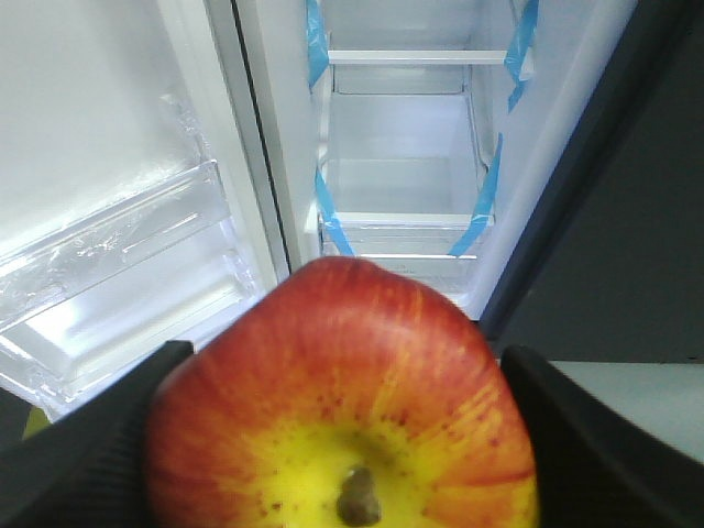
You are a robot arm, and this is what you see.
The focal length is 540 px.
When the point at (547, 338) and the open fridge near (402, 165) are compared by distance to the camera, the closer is the point at (547, 338).
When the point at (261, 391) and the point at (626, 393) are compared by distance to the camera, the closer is the point at (261, 391).
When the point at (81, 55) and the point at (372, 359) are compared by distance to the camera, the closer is the point at (372, 359).
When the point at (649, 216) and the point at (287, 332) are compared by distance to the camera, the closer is the point at (287, 332).
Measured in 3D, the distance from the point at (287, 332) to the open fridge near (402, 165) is 118 cm.
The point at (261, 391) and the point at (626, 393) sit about 120 cm from each other.
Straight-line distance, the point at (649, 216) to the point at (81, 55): 64 cm.
